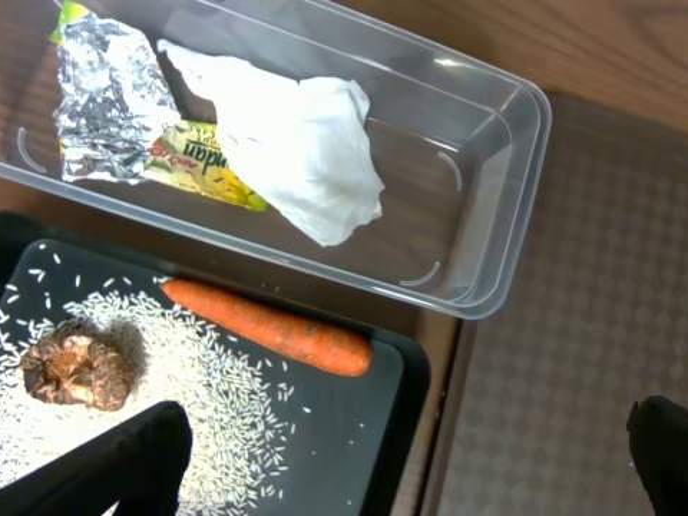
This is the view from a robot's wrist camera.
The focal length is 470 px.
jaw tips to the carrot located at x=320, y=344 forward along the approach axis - 16.1 centimetres
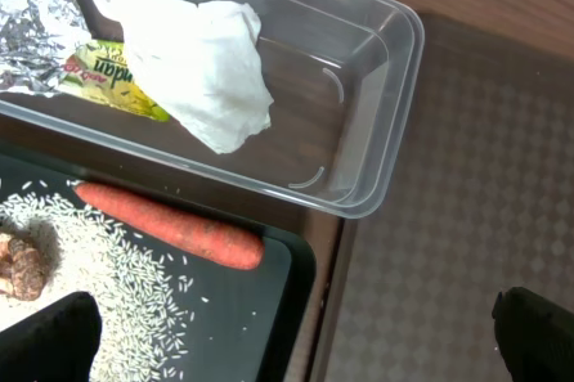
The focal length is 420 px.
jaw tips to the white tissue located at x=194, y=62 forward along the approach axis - 22.1 centimetres
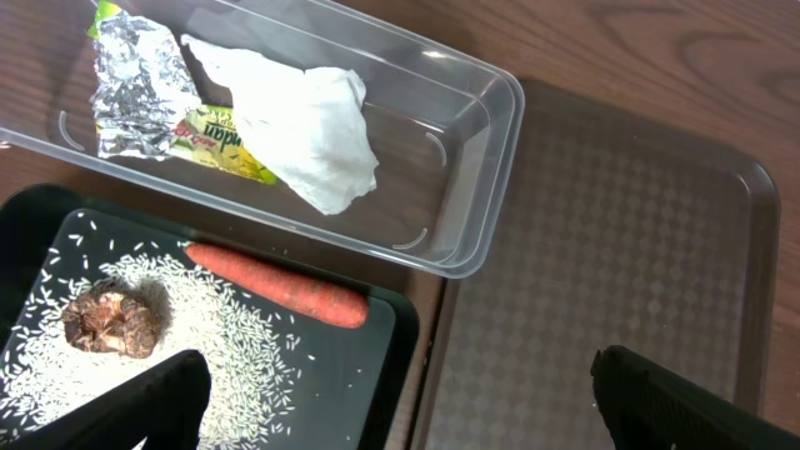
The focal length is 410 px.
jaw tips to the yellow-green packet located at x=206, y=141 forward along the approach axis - 21.7 centimetres
